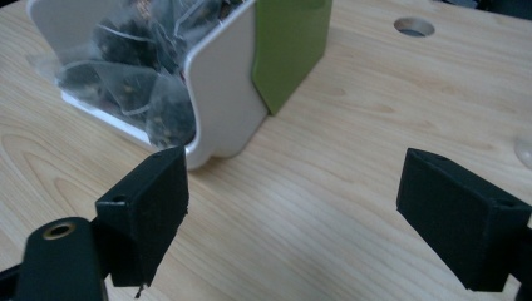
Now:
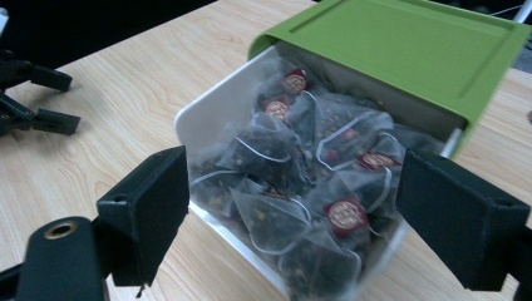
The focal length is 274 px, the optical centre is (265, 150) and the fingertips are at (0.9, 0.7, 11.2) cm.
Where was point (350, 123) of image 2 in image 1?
[201, 4]
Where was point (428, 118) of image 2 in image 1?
out of view
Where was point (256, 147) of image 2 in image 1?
[116, 28]
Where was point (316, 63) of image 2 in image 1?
out of view
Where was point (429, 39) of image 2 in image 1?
out of view
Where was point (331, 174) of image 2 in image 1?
[187, 46]
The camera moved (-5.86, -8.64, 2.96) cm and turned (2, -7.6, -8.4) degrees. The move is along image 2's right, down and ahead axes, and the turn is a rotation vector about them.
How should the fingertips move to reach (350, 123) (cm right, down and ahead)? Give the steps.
Match in image 1: (201, 4)
Lens distortion: small
Without the rotation = (201, 4) rotated by (-2, 7.6, 8.4) degrees = (259, 13)
Shift in y = 13 − 123 = -110 px
Pixels from centre = 13 − 150 = -137 px
Depth = (focal length × move down − pixels from centre × move ahead) ÷ shift = (274 × (-8.64) − (-137) × 2.96) ÷ (-110) = (-2367.36 − (-405.52)) ÷ (-110) = -1961.84 ÷ (-110) = 17.8 cm
Right of the camera = (x − centre x) × depth ÷ focal length = (350 − 265) × 17.8 ÷ 274 = 5.5 cm
Down from the camera = (y − centre y) × depth ÷ focal length = (123 − 150) × 17.8 ÷ 274 = -1.8 cm
Offset = (right, down, depth) − fingertips = (5.5, -1.8, 17.8) − (0.9, 0.7, 11.2) = (4.6, -2.5, 6.6) cm
If I closed now, would that point be between the fingertips? no
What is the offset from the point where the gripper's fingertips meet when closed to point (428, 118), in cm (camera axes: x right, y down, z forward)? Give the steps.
Match in image 1: out of view, so can't triangulate
Depth by eye ≈ 17.1 cm
Right of the camera = (x − centre x) × depth ÷ focal length = (428 − 265) × 17.1 ÷ 274 = 10.2 cm
Down from the camera = (y − centre y) × depth ÷ focal length = (118 − 150) × 17.1 ÷ 274 = -2.0 cm
Offset = (right, down, depth) − fingertips = (10.2, -2.0, 17.1) − (0.9, 0.7, 11.2) = (9.3, -2.7, 5.9) cm
If I closed now, would that point be between the fingertips? no
